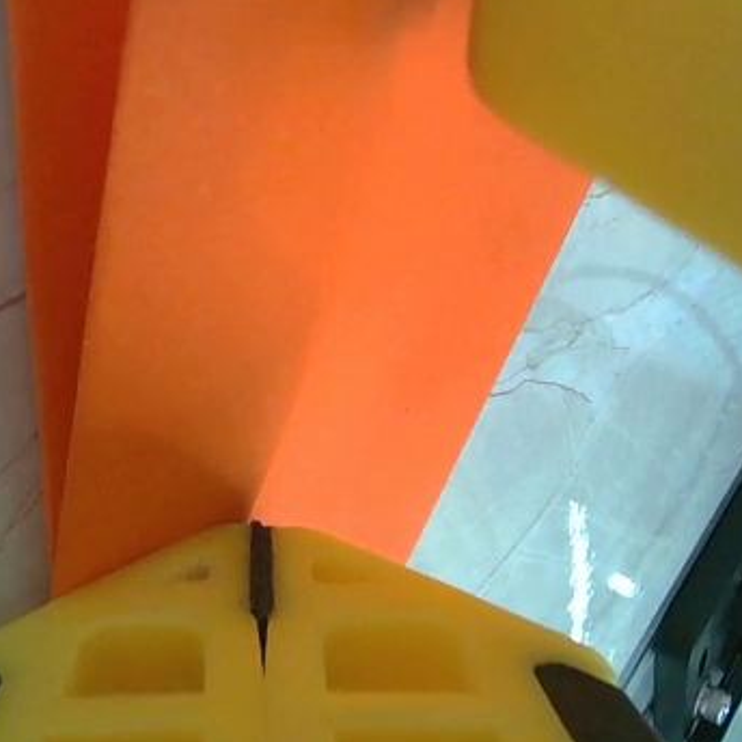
[request] What move in the gripper's own frame would carry the fingertips to the paper at [290, 167]? Give it in cm.
[reply] 0.3 cm right, 4.4 cm up and 0.9 cm forward in the hand's frame.
